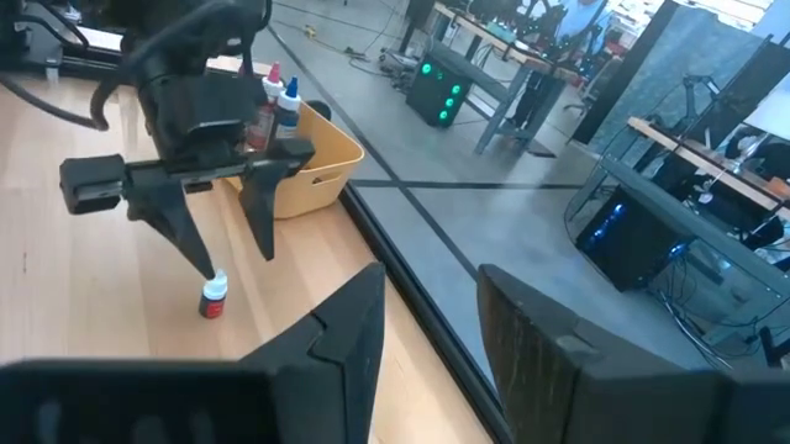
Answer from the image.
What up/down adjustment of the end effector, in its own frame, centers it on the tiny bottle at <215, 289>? Down by 11.0 cm
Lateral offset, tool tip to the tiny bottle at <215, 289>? Left by 15.5 cm
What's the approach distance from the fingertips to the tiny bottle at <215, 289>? 18.5 cm
